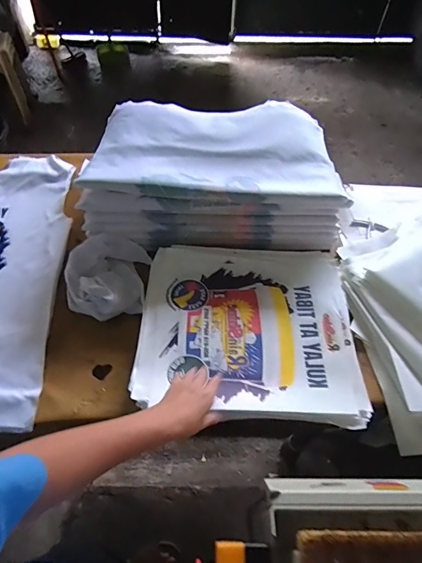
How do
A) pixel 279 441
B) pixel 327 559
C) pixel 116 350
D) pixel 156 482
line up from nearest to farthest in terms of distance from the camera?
pixel 327 559 → pixel 116 350 → pixel 156 482 → pixel 279 441

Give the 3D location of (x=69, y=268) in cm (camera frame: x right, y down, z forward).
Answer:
(-30.2, -2.8, 80.9)

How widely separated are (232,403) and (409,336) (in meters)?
0.38

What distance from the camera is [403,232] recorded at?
0.90 m

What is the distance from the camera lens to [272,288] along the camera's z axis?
789 mm

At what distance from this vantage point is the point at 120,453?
0.43 metres

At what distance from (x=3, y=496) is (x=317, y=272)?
0.69 m

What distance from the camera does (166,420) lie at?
1.583 feet

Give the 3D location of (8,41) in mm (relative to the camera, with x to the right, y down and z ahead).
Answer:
(-1200, -1423, 2256)

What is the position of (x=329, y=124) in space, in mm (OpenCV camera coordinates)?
(795, -1046, 2543)

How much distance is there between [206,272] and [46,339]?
340mm

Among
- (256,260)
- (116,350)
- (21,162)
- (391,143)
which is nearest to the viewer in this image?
(116,350)

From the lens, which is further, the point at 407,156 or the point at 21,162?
the point at 407,156

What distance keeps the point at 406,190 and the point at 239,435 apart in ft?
3.23

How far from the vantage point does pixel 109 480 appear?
1.22m

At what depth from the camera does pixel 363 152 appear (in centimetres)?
237.4

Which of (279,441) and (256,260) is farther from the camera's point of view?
(279,441)

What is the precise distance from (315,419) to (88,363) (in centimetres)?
42.2

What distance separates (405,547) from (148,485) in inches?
38.02

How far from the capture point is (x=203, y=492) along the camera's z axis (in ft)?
3.85

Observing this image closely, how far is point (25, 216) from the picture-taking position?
91.5cm

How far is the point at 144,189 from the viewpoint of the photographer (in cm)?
77.5

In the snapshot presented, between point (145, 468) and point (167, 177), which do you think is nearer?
point (167, 177)
